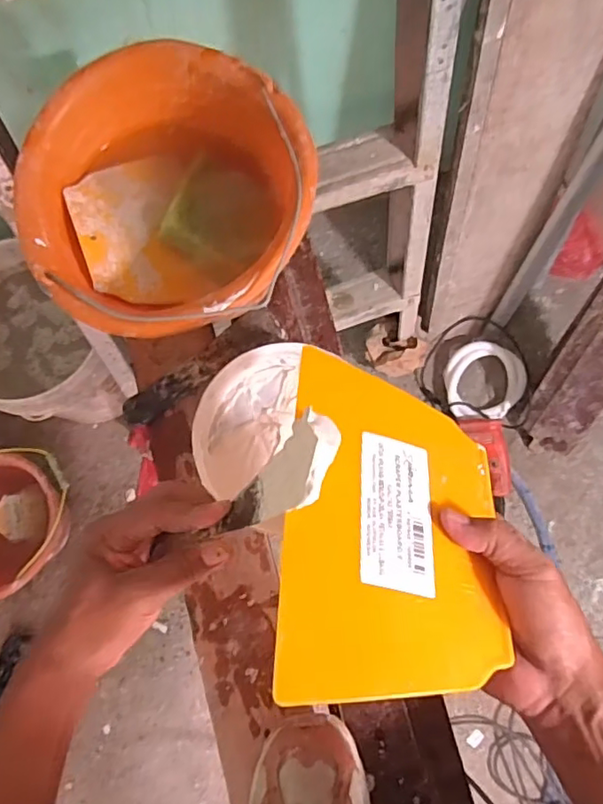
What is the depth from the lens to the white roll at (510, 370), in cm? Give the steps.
Edge pixels: (443, 379), (527, 379)
True size across the line of sight ≈ 19.0 cm
Size in the image = 527 - 443 = 84 px
Focal length ≈ 570 px
Distance = focal length × true size / size in the image = 570 × 19.0 / 84 = 128.9 cm
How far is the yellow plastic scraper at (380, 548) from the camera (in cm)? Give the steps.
Edge pixels: (315, 346), (315, 705)
True size across the line of sight ≈ 22.2 cm
Size in the image = 705 - 346 = 359 px
Distance = focal length × true size / size in the image = 570 × 22.2 / 359 = 35.2 cm
